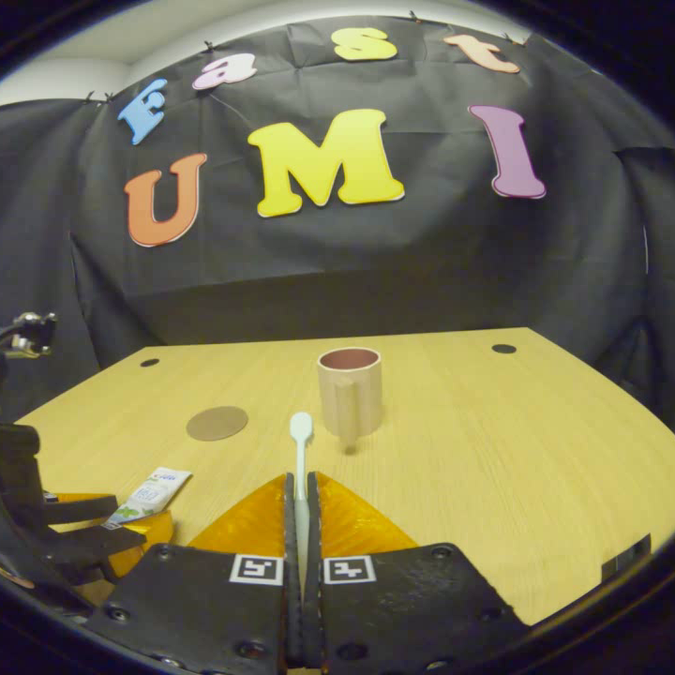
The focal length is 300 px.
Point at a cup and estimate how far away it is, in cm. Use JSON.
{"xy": [350, 389], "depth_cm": 29.4}
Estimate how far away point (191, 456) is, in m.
0.332
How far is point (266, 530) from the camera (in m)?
0.092
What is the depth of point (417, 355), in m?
0.564
